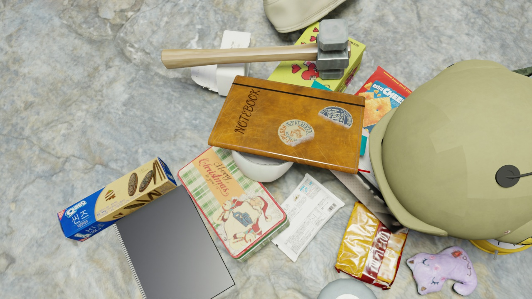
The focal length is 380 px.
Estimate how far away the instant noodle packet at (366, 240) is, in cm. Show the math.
Edge pixels: (362, 203), (337, 272)
Physical size across the line of sight: about 12.2 cm
Size in the image = sqrt((362 - 337)^2 + (272 - 203)^2) = 73 px
Depth = focal length * physical size / size in the image = 380 * 12.2 / 73 = 63.5 cm
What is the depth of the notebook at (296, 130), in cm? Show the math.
Edge pixels: (220, 110), (361, 137)
Physical size across the line of sight: about 23.9 cm
Size in the image = sqrt((361 - 220)^2 + (137 - 110)^2) = 144 px
Depth = focal length * physical size / size in the image = 380 * 23.9 / 144 = 63.1 cm
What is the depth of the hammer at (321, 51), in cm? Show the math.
Edge pixels: (161, 51), (349, 51)
Physical size across the line of sight: about 32.2 cm
Size in the image = 349 - 161 = 188 px
Depth = focal length * physical size / size in the image = 380 * 32.2 / 188 = 65.1 cm
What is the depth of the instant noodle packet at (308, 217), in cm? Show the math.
Edge pixels: (327, 188), (277, 246)
Physical size across the line of sight: about 13.5 cm
Size in the image = sqrt((327 - 277)^2 + (246 - 188)^2) = 77 px
Depth = focal length * physical size / size in the image = 380 * 13.5 / 77 = 66.6 cm
